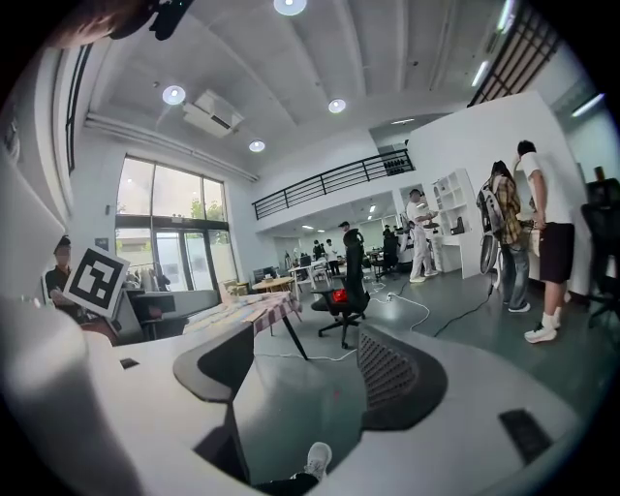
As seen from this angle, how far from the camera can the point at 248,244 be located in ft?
17.816

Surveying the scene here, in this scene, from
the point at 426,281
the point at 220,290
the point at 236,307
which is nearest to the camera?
the point at 236,307

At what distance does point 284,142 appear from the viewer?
201.93 inches

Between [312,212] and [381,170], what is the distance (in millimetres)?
2777

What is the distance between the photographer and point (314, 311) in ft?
7.927

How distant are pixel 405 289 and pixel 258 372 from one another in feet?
8.346

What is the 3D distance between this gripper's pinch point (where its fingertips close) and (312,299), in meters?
3.151

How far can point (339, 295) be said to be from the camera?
142.1 centimetres

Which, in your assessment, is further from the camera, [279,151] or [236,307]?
[279,151]

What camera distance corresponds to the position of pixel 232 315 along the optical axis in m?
0.843

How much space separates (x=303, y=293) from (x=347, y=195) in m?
3.307

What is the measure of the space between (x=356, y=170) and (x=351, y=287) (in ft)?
14.962

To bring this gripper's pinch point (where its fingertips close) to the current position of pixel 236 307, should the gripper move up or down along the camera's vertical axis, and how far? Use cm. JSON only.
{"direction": "down", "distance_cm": 36.4}

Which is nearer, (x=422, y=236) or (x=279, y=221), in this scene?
(x=422, y=236)

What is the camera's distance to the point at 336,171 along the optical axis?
15.171 ft

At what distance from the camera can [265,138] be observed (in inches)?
185.09

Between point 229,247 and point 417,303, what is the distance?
215.27 inches

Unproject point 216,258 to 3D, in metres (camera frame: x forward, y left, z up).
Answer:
(4.364, 2.912, -0.173)

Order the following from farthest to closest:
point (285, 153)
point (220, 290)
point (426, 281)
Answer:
point (285, 153) → point (220, 290) → point (426, 281)

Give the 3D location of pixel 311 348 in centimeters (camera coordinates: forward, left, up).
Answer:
(140.1, -6.6, -102.1)

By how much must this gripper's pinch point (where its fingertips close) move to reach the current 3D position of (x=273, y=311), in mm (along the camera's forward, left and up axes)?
(767, 192, -317)

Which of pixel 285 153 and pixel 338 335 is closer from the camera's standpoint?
pixel 338 335

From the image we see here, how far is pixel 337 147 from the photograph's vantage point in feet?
14.863

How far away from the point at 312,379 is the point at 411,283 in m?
2.529

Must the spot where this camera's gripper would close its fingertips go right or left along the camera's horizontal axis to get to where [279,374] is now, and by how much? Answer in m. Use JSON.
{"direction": "left", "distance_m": 0.223}

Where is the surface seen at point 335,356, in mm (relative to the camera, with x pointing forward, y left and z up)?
(1193, -285, -971)

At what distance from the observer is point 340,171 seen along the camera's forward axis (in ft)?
14.993
